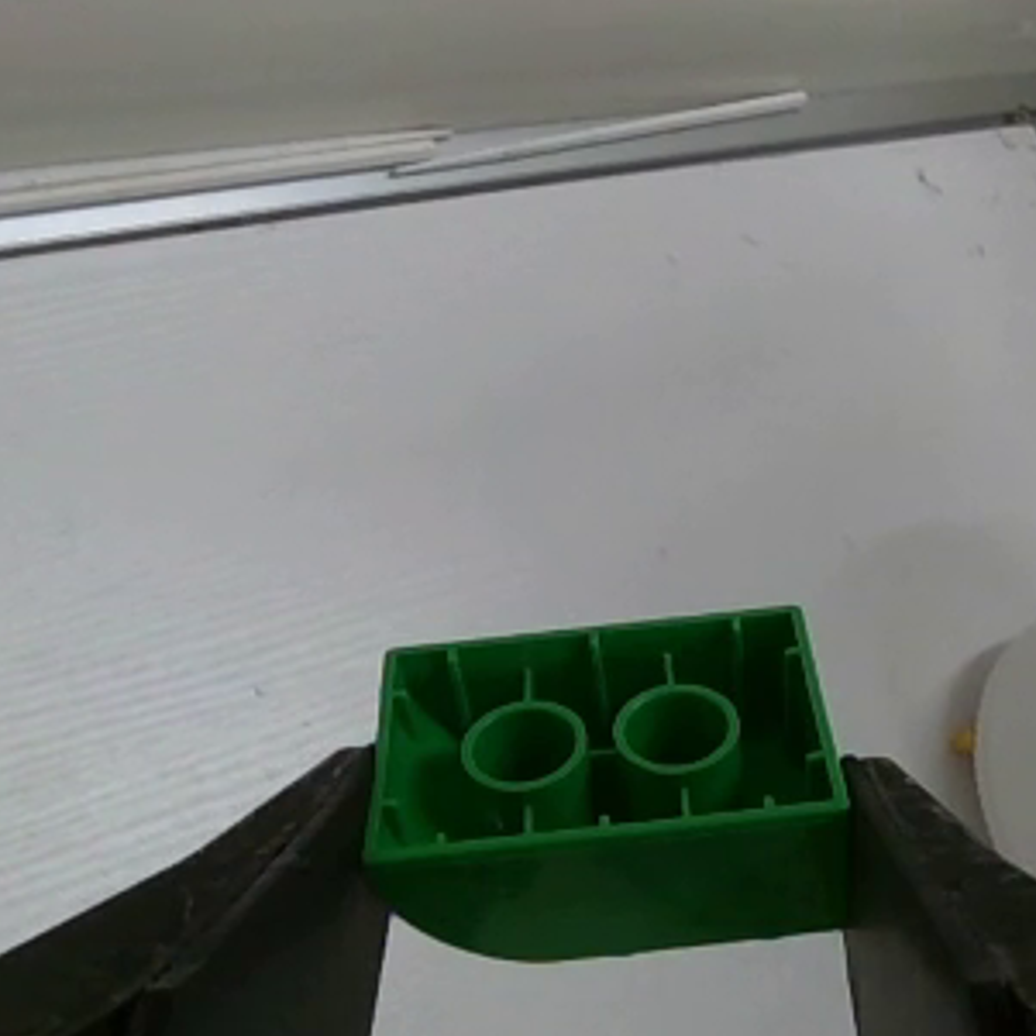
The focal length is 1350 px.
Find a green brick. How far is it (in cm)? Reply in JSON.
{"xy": [597, 789], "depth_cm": 14.7}
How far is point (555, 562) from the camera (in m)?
0.462
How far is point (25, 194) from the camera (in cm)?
40.0
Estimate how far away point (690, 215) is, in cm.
54.9
